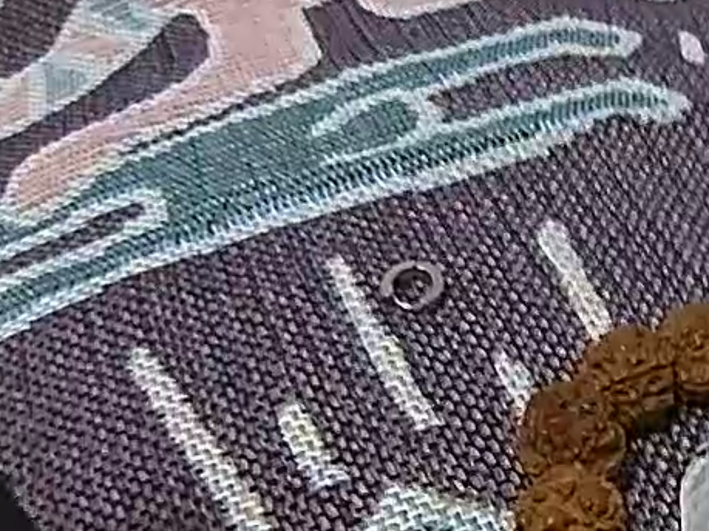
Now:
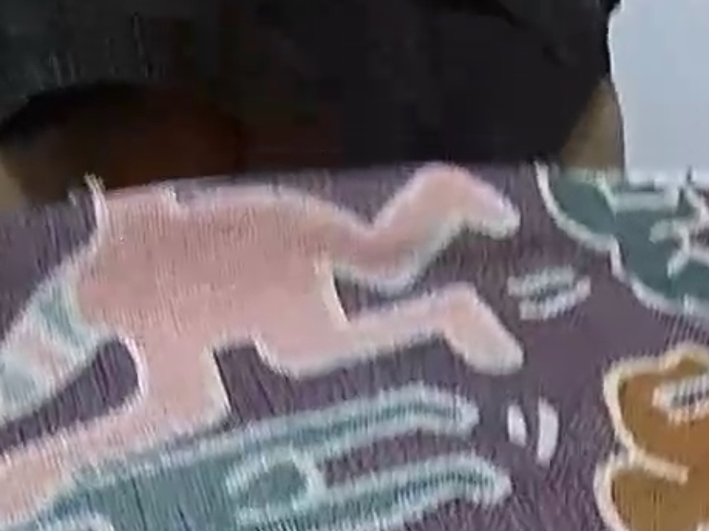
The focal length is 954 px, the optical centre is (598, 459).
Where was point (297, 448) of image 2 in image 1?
[407, 86]
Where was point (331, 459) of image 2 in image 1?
[451, 91]
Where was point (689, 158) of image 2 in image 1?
out of view
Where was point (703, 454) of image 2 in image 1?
out of view
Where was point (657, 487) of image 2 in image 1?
out of view
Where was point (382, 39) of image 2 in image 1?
out of view
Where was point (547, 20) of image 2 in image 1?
out of view
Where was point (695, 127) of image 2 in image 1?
out of view
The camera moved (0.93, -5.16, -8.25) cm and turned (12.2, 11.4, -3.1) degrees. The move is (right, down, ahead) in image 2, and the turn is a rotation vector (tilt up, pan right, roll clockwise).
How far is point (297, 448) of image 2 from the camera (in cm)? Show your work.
Same point in image 1: (407, 86)
Lens distortion: too large to triangulate
Depth ≈ 33.4 cm
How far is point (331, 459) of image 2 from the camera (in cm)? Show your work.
Same point in image 1: (451, 91)
Lens distortion: too large to triangulate
Depth ≈ 33.5 cm
